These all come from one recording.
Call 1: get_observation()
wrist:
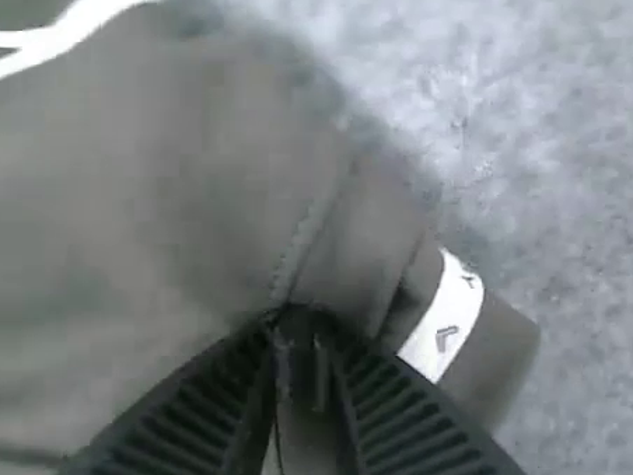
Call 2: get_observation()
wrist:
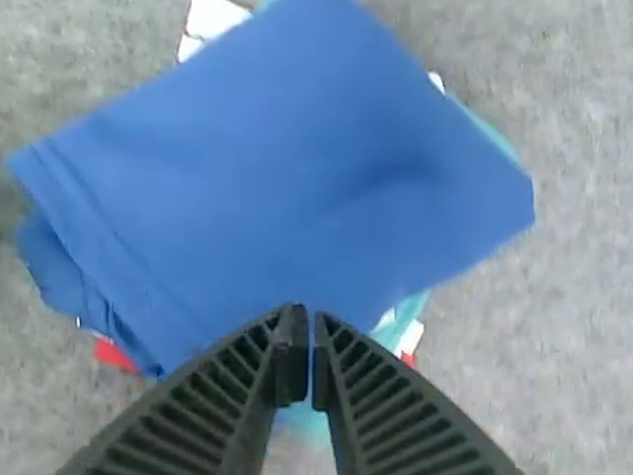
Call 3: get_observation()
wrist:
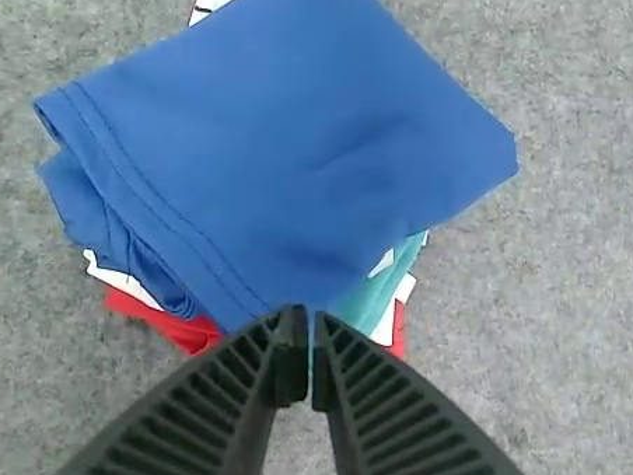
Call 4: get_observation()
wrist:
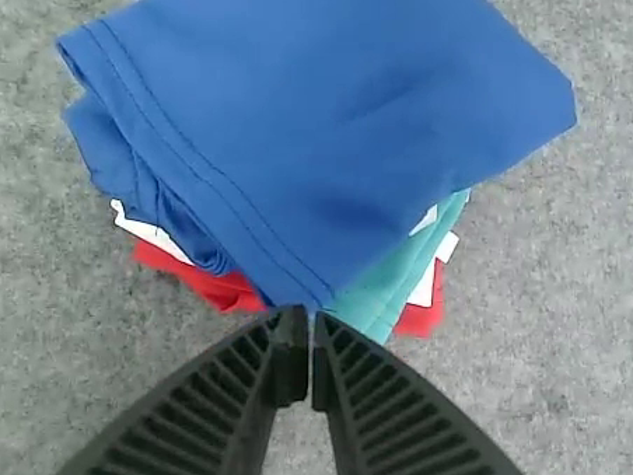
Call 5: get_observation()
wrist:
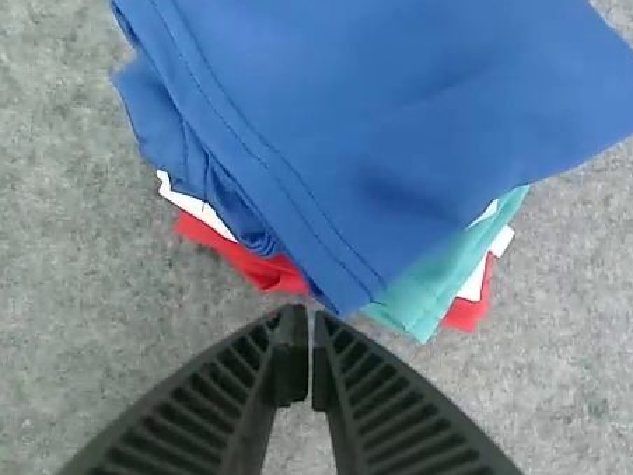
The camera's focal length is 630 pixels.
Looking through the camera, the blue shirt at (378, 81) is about 23.0 cm away.
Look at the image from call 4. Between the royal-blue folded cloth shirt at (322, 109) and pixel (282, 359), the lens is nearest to pixel (282, 359).
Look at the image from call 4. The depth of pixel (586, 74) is 37.2 cm.
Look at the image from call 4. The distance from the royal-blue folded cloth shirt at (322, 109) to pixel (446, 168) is 5.3 cm.
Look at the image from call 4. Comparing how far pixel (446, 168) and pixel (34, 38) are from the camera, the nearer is pixel (446, 168).
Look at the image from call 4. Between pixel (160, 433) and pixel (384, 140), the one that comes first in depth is pixel (160, 433).
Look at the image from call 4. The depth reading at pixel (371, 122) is 24.7 cm.
